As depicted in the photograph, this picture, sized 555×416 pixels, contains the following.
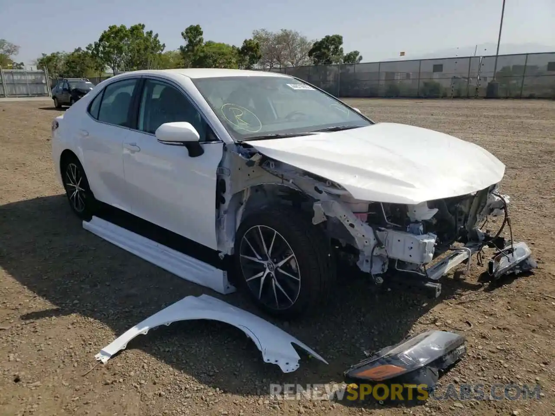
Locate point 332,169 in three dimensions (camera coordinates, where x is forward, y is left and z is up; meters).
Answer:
(2.96, -0.35, 0.25)

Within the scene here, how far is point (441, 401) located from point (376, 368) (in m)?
0.39

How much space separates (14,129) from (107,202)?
12.1 meters

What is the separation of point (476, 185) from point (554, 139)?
360 inches

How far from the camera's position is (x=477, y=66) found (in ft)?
93.1

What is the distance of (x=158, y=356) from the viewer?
302 cm

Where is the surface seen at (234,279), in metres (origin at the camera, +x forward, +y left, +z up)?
(3.72, 0.35, -0.58)

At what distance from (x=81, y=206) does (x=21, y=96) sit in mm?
39845

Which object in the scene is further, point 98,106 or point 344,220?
point 98,106

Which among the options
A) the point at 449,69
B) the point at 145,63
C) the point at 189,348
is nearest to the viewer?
the point at 189,348

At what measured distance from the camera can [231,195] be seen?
11.3ft

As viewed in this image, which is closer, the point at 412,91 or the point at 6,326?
the point at 6,326

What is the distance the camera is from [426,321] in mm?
3391

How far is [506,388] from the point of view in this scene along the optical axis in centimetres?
269

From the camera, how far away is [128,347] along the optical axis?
3.12 metres

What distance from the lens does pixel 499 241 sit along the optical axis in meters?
3.89

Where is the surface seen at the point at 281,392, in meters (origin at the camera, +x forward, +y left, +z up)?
(2.70, -0.02, -1.09)

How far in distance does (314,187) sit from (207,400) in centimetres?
146

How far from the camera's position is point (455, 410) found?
8.25ft

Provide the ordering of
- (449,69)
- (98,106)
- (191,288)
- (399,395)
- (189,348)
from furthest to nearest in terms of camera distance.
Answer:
1. (449,69)
2. (98,106)
3. (191,288)
4. (189,348)
5. (399,395)

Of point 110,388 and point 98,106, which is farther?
point 98,106

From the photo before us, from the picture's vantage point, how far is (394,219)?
3.02m

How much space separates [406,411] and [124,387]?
164 centimetres
